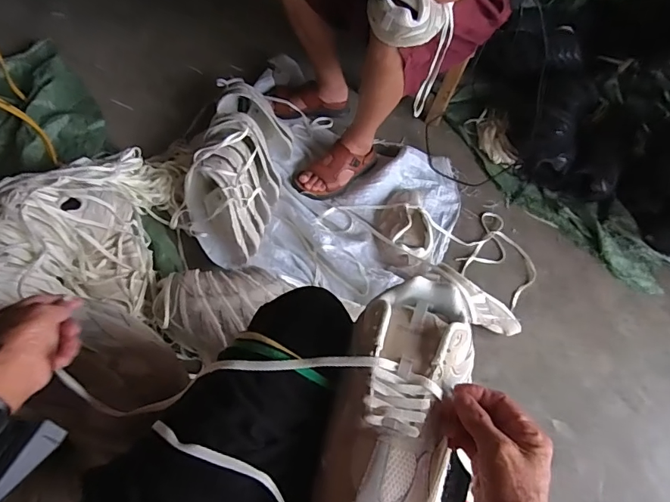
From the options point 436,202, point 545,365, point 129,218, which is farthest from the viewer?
point 436,202

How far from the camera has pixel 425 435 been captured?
41.3 centimetres

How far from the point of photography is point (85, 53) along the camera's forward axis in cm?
164.4

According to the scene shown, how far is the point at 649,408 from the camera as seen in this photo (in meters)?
1.16

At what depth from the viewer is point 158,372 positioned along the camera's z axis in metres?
0.65

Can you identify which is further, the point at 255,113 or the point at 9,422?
the point at 255,113

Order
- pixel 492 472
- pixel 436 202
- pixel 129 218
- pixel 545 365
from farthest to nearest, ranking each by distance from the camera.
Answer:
pixel 436 202, pixel 545 365, pixel 129 218, pixel 492 472

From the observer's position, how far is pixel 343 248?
1140 mm

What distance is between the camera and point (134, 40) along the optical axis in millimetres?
1680

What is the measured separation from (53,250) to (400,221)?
0.77 m

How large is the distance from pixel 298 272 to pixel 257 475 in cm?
75.3

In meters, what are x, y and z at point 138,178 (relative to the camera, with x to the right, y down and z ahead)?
(-0.521, -0.196, 1.161)

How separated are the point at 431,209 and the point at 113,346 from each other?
956mm

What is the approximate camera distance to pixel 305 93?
1421 mm

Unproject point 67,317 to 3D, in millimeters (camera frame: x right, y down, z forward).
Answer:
(-293, 72, 488)

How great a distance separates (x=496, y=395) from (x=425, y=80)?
2.756 feet

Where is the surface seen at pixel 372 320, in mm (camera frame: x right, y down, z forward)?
(37, 69, 453)

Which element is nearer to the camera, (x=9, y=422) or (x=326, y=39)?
(x=9, y=422)

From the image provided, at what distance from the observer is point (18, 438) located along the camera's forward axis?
1.218 ft

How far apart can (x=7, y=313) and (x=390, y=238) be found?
34.43 inches

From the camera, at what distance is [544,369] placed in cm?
116.2

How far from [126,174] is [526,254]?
1.12 meters

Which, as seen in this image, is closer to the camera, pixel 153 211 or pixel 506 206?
pixel 153 211
